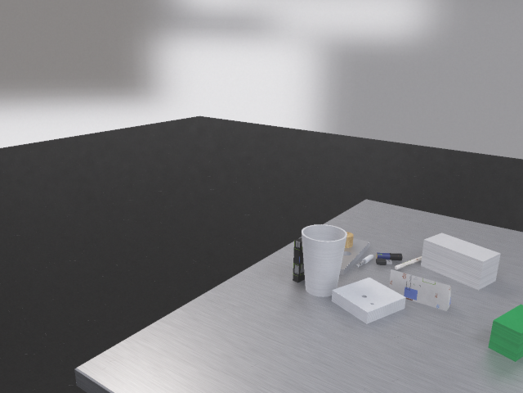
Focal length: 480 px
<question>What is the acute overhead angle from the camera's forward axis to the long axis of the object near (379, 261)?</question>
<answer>87°.</answer>
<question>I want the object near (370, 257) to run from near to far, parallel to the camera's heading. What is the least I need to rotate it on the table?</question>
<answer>39°.</answer>
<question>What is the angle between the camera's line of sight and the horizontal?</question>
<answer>18°.</answer>
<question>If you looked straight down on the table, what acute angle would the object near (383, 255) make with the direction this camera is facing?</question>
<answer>87°.</answer>
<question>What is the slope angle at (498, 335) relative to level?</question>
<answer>90°.</answer>
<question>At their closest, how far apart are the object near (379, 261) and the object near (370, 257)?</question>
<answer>1 cm.</answer>
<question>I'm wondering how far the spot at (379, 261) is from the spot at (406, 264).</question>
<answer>5 cm.</answer>
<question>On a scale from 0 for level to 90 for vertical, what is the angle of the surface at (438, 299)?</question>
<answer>90°.</answer>
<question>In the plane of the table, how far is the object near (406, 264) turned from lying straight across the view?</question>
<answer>35°.</answer>
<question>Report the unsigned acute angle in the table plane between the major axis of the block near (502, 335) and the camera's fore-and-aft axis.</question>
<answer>54°.</answer>
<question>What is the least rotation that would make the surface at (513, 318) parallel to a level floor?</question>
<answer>0°.</answer>
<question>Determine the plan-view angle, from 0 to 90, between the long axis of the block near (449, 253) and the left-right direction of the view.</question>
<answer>53°.</answer>
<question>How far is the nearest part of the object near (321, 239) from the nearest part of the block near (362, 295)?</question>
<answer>1 cm.</answer>
